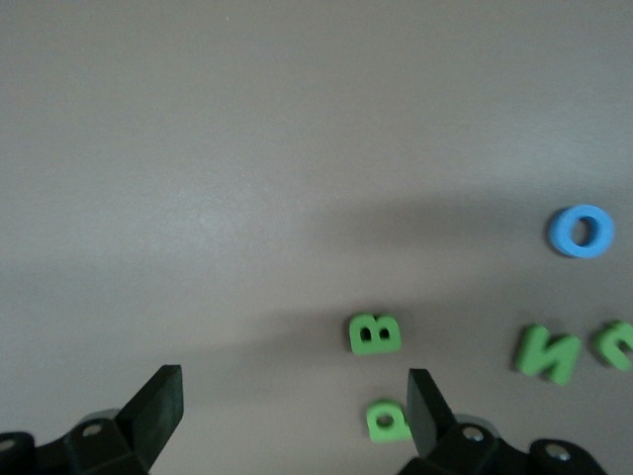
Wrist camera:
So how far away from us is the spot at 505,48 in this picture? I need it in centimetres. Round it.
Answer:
Approximately 24 cm
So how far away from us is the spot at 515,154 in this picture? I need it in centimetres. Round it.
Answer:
Approximately 25 cm
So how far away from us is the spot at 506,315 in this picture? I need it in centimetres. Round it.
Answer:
Approximately 25 cm
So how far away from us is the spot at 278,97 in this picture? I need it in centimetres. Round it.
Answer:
Approximately 25 cm
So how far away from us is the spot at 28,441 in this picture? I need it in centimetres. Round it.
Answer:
Approximately 10 cm
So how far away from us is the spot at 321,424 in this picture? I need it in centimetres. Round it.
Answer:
Approximately 27 cm
